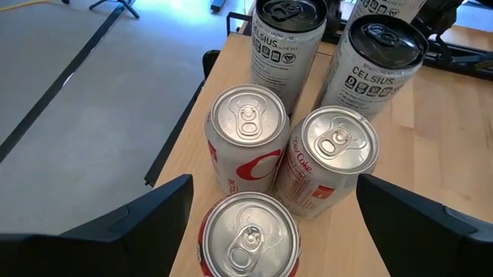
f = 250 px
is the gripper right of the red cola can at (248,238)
Yes.
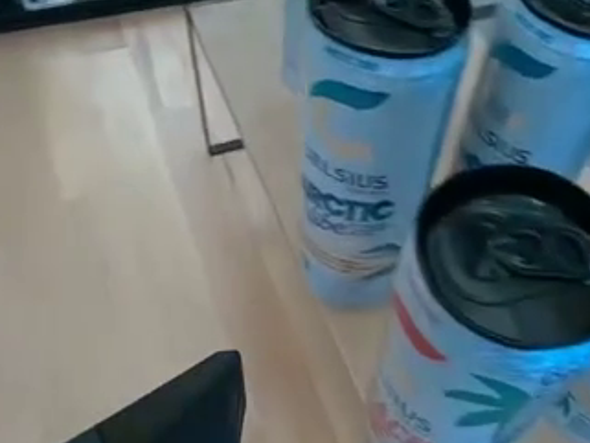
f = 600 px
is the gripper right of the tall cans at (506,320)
No.
